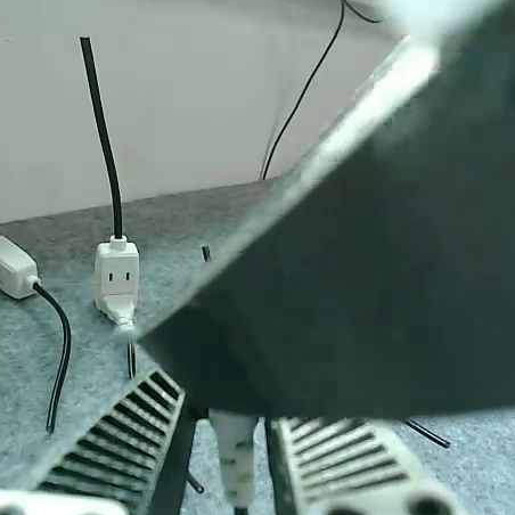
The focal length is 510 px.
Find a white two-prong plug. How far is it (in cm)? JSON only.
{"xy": [117, 256], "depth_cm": 36.3}
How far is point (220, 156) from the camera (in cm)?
62.5
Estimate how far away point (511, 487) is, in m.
0.308
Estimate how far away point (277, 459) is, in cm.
9.5
